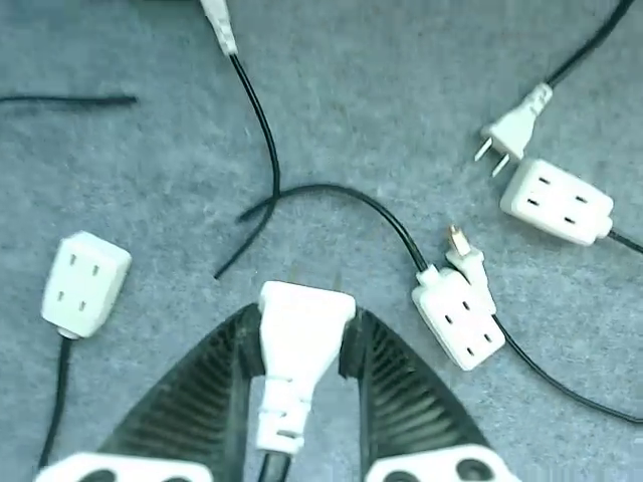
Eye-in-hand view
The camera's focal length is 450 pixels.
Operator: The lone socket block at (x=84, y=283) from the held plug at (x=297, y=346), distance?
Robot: 16.7cm
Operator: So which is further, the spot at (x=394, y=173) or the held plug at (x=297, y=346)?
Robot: the spot at (x=394, y=173)
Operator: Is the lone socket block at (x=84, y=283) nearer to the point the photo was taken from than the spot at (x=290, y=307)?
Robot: nope
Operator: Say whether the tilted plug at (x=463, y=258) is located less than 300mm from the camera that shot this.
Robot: yep
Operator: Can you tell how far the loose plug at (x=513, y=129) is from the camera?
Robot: 23.3cm
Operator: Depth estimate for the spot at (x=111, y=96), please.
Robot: 23.9cm
